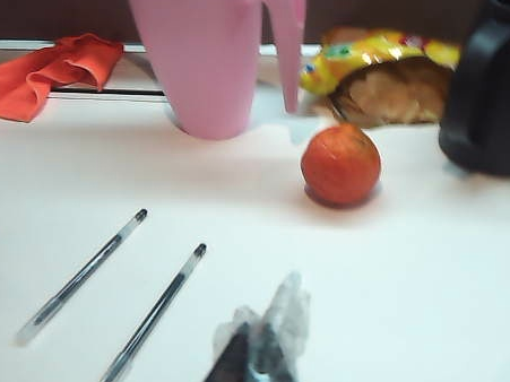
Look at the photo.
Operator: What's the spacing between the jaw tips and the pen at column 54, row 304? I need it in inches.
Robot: The gap is 14.6 inches.
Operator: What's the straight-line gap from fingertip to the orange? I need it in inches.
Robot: roughly 14.1 inches
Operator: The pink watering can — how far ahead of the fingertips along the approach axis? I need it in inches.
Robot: I'd say 15.8 inches.
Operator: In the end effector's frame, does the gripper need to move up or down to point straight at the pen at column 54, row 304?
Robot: You'd move down.
